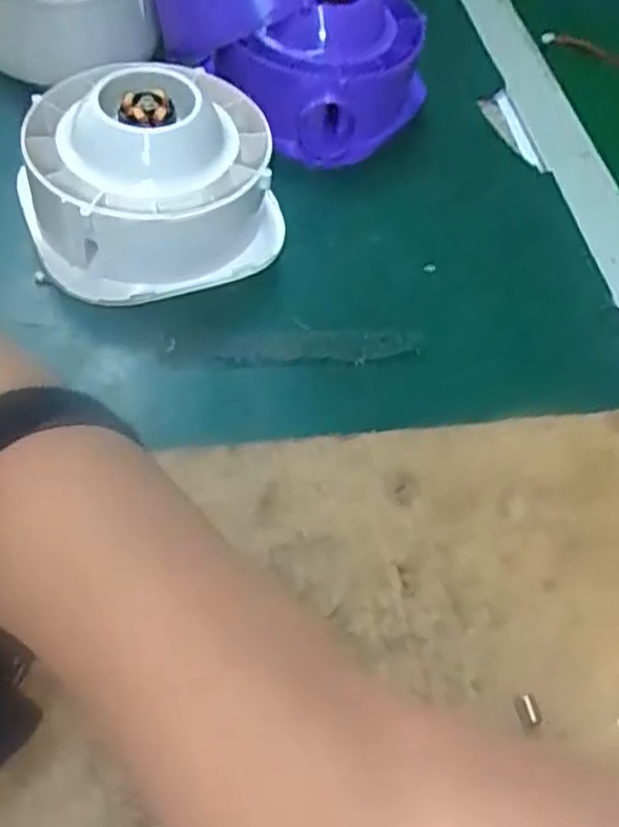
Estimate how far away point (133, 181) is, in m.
0.35
